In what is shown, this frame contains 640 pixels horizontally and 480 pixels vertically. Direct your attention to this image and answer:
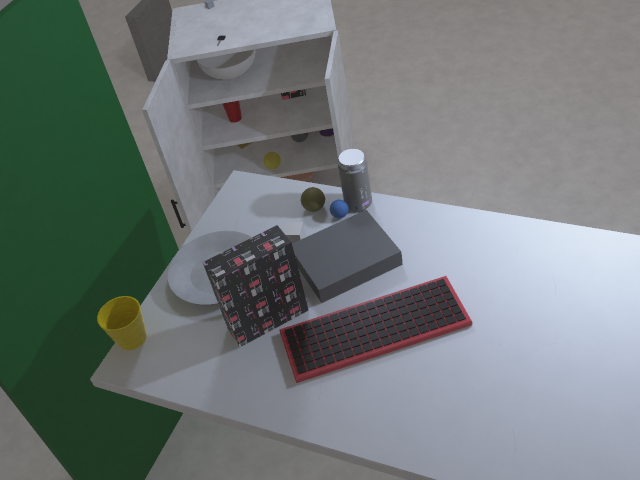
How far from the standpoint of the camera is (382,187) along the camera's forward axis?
123.92 inches

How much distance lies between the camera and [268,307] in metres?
1.526

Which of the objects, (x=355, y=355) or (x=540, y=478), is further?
(x=355, y=355)

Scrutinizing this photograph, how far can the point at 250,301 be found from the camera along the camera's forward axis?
4.889 ft

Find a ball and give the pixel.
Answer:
(312, 199)

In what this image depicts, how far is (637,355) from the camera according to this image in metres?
1.405

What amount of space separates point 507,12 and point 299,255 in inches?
108.16

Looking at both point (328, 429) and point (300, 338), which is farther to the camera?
point (300, 338)

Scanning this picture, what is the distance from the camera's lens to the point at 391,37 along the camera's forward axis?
3.923 meters

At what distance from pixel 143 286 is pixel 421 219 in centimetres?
87.6

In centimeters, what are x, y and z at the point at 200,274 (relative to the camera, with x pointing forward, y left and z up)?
(170.8, 26.2, -7.6)

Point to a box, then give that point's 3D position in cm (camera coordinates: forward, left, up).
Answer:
[257, 285], at (147.4, 11.8, -8.6)

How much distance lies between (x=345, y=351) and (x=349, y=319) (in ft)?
0.255

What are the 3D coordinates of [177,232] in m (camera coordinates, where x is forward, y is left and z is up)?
(3.143, 0.576, 0.030)

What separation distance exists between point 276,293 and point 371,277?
0.730 feet

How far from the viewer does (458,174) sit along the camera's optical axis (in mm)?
3134

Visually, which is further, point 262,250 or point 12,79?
point 12,79

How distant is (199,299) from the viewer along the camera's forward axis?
1.640m

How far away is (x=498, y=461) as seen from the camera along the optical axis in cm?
130.3
